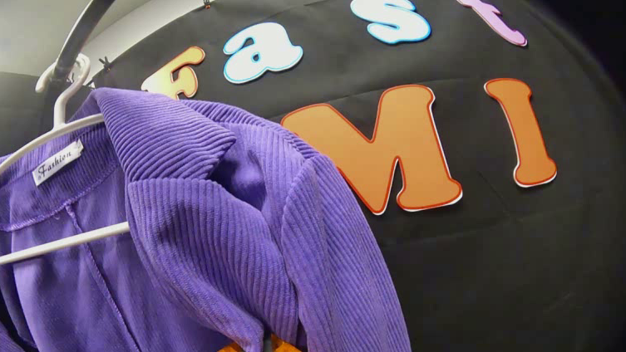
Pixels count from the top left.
* **the jacket at (x=184, y=250) depth value:** 109 millimeters
* **the spot at (x=425, y=173) z-depth:** 554 millimeters
* **measured distance the spot at (x=411, y=152) to the jacket at (x=184, y=250):** 545 millimeters
* **the spot at (x=253, y=30) or the spot at (x=448, y=225) nearer camera:** the spot at (x=448, y=225)
* **camera range to the spot at (x=230, y=316):** 105 millimeters
* **far object the spot at (x=411, y=152) vs the spot at (x=100, y=295):** the spot at (x=411, y=152)
* **the spot at (x=25, y=206) depth (from camera):** 116 millimeters
